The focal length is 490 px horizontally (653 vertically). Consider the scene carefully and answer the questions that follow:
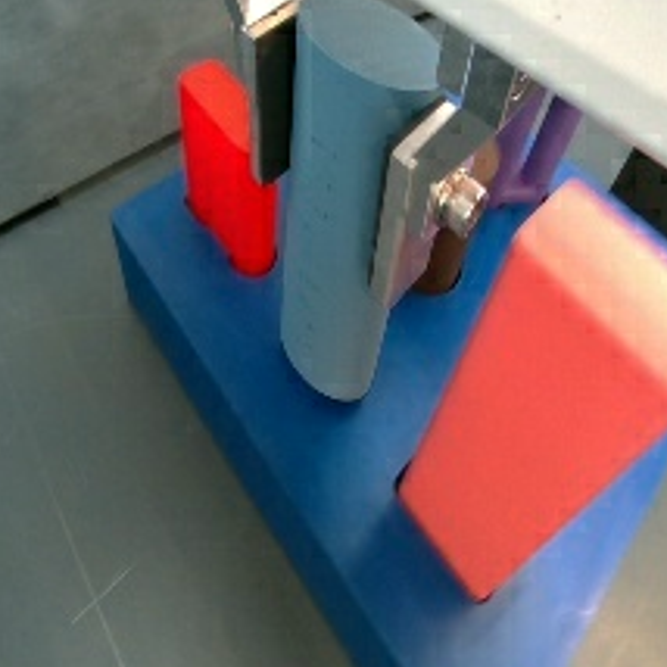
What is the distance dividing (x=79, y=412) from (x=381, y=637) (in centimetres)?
16.3

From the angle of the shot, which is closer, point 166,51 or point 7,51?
point 7,51

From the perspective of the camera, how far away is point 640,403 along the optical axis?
0.324 ft

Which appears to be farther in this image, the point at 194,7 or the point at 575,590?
the point at 194,7

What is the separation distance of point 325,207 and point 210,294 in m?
0.09

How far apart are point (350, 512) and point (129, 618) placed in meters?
0.10

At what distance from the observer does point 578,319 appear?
102 millimetres

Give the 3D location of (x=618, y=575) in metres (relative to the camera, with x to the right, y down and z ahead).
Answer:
(0.132, 0.084, 0.236)

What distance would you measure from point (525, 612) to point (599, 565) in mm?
34

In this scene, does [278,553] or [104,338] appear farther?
[104,338]

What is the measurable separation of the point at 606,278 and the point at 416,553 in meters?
0.10

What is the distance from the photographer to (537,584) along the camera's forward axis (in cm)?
17.7

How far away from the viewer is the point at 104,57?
0.964 feet

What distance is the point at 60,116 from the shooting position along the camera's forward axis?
0.928ft

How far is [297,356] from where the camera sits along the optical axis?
0.624ft

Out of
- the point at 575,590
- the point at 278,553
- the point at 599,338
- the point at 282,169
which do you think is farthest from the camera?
the point at 278,553

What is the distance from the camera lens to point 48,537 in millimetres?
204

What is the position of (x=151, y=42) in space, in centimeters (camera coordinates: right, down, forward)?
(-12.1, -14.5, 31.0)

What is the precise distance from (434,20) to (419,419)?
366 mm

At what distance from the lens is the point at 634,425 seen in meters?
0.10

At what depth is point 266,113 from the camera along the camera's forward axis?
5.62 inches

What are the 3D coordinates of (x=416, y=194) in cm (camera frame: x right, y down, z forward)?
(2.0, -2.5, 11.8)

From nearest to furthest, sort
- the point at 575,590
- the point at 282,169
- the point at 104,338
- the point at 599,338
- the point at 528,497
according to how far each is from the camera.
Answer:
the point at 599,338 < the point at 528,497 < the point at 282,169 < the point at 575,590 < the point at 104,338
